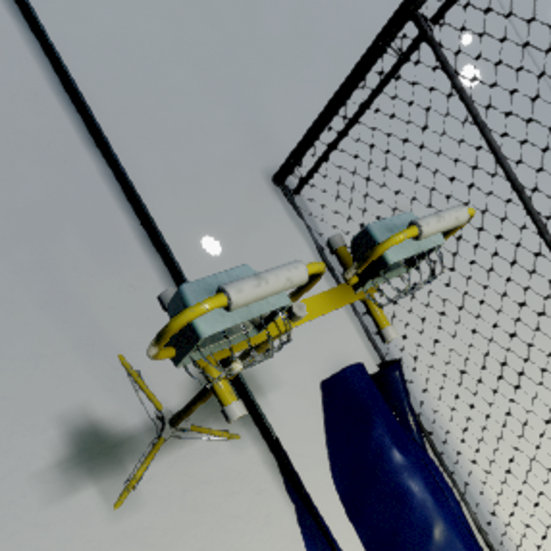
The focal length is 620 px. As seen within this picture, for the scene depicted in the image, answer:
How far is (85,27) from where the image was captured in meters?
4.10

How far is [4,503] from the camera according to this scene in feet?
8.90

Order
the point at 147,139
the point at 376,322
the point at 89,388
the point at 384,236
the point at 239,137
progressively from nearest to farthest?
1. the point at 384,236
2. the point at 376,322
3. the point at 89,388
4. the point at 147,139
5. the point at 239,137

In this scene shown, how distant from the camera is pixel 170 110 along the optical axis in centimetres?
410

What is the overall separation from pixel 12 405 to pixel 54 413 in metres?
0.19

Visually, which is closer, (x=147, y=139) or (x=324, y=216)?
(x=147, y=139)

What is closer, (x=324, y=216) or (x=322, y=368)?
(x=322, y=368)

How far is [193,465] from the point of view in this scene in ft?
10.4

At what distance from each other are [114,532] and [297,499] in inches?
39.8

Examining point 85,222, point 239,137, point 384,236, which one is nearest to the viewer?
point 384,236

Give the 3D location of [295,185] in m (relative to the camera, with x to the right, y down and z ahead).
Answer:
(0.15, -0.56, 4.29)

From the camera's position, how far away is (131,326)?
3411mm

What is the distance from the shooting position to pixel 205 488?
10.3 feet

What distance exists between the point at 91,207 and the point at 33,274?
1.82 feet

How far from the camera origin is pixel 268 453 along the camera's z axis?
340cm

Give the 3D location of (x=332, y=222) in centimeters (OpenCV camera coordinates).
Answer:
(40, -33, 431)

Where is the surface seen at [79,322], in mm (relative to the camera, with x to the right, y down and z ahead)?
(-1005, 269, 3301)

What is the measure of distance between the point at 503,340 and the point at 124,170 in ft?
9.54

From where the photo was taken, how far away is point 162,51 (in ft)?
14.1

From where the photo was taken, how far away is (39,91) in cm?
390

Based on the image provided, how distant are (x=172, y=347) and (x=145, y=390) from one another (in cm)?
159

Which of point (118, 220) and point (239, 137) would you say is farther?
point (239, 137)

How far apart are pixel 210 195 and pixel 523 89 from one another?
4083 mm
